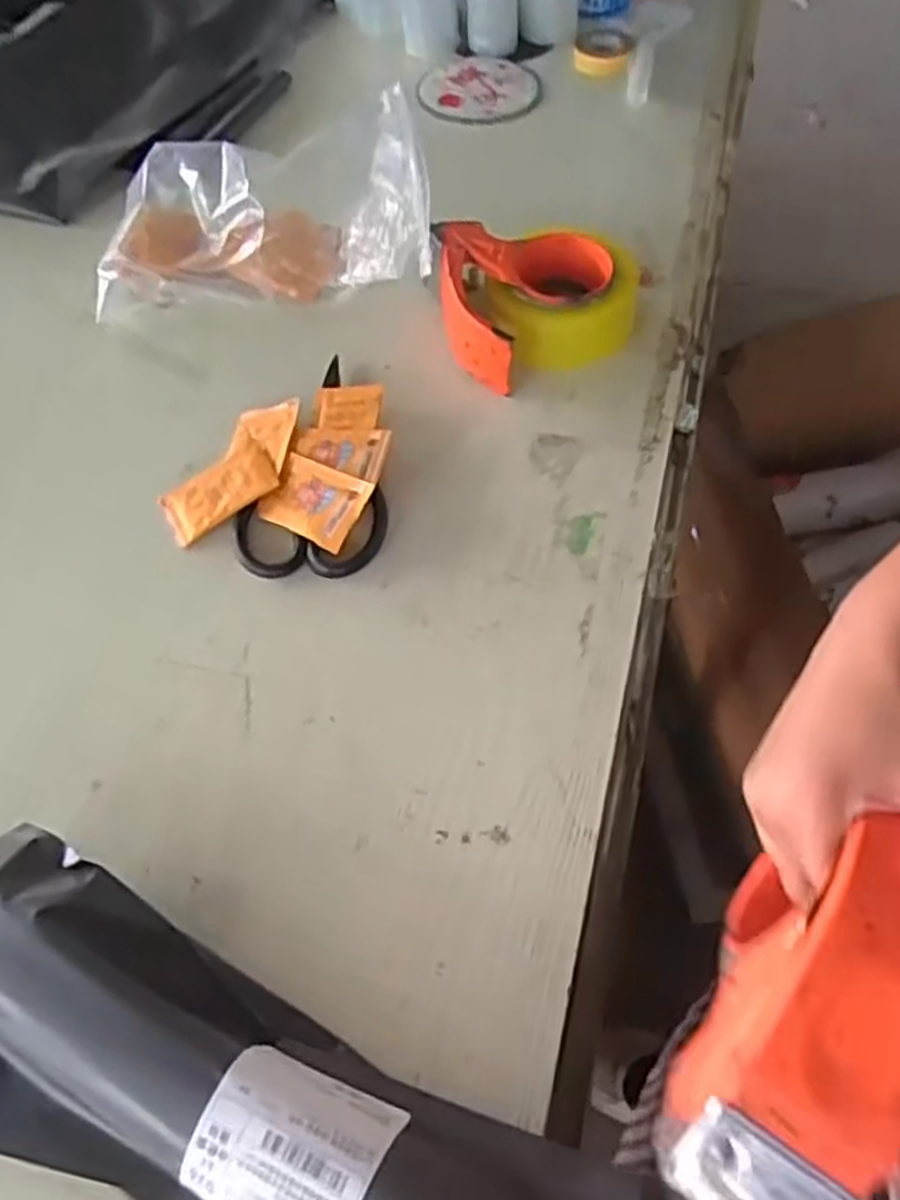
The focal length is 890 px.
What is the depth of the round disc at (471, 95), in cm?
98.1
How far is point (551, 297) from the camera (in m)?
0.686
